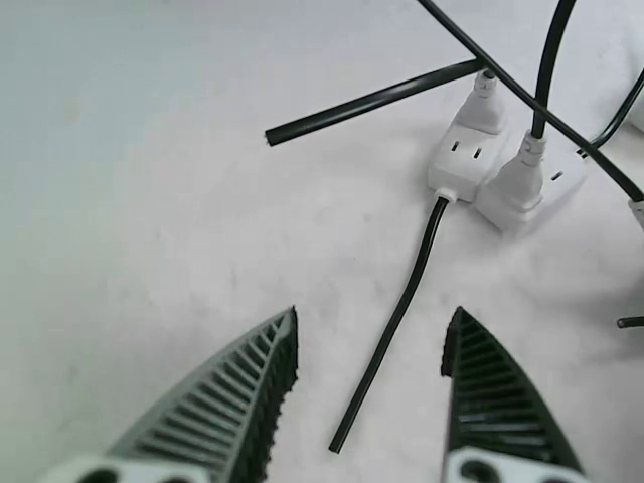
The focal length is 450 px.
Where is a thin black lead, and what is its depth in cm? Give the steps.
Position in the image: (403, 303)
Edge pixels: (336, 452), (446, 198)
Span in pixels = sqrt((446 - 336)^2 + (452 - 198)^2) = 277 px
Actual span: about 13.8 cm
Distance = focal length * actual span / span in pixels = 450 * 13.8 / 277 = 22.4 cm
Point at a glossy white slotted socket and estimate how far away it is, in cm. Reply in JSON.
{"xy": [465, 151], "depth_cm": 24.3}
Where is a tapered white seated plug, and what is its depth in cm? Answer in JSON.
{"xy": [518, 181], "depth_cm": 21.1}
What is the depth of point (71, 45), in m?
0.382
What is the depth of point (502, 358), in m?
0.105
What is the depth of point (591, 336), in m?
0.206
